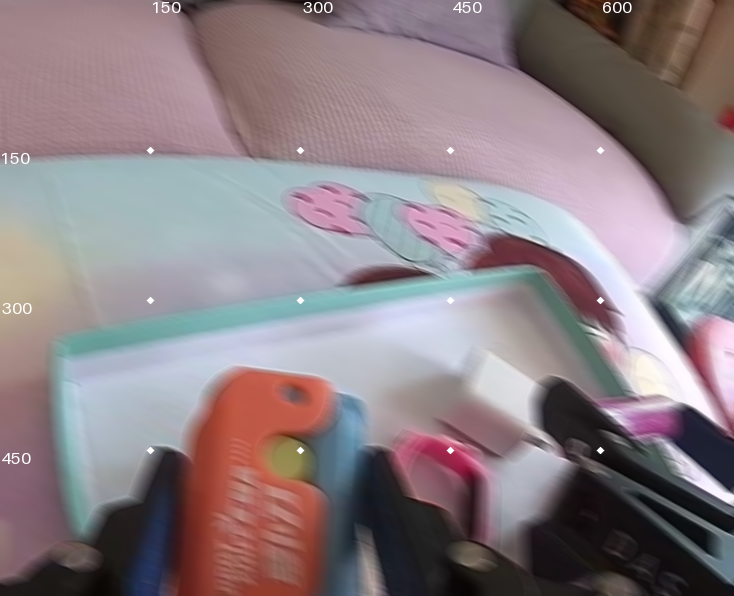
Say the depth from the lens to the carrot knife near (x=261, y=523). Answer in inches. 3.5 inches
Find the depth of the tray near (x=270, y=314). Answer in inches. 8.9 inches
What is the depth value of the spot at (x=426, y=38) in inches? 30.9 inches
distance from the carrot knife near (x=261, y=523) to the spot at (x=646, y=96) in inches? 43.1 inches
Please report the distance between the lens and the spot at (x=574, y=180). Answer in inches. 24.6 inches
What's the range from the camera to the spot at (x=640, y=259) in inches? 29.9 inches
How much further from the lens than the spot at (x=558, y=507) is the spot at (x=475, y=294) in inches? 7.7 inches
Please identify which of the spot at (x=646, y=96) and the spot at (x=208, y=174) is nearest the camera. the spot at (x=208, y=174)
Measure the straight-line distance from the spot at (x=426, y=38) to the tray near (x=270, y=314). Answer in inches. 29.0 inches
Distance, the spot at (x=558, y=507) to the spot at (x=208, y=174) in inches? 11.8 inches
